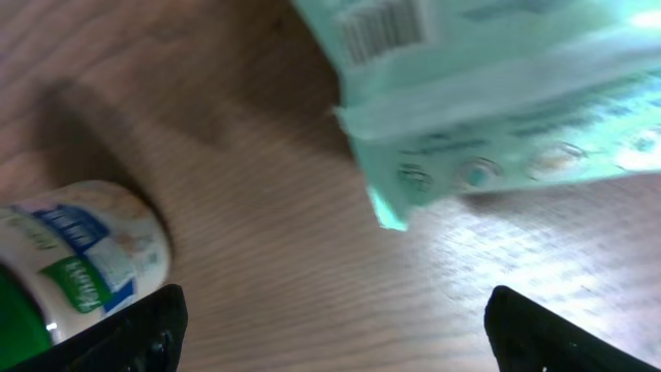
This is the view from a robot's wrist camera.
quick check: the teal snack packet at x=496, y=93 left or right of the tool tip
right
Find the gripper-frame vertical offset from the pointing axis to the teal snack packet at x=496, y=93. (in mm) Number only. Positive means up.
57
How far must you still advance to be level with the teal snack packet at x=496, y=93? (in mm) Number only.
12
